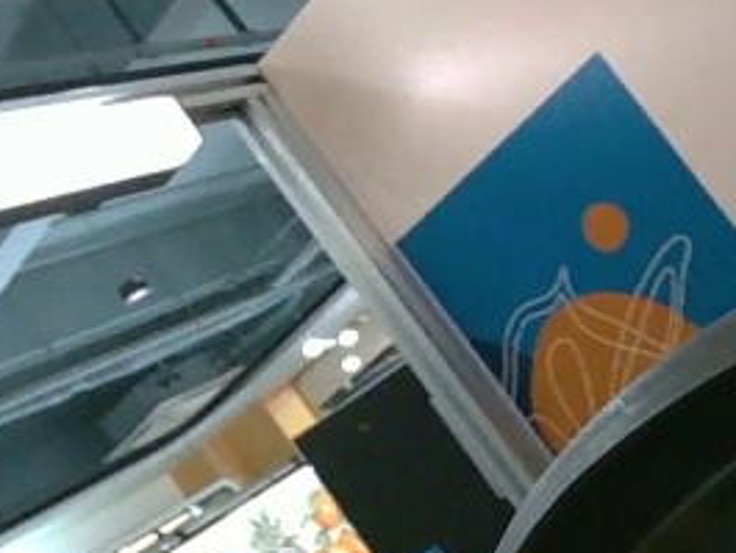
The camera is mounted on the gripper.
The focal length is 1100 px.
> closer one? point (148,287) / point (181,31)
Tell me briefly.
That would be point (181,31).
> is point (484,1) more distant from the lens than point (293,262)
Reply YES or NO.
NO.
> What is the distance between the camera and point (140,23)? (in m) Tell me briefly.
Depth: 3.68 meters.
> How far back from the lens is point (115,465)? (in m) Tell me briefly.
Its depth is about 5.09 meters.
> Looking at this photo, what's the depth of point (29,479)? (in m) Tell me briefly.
It's roughly 5.33 meters from the lens.
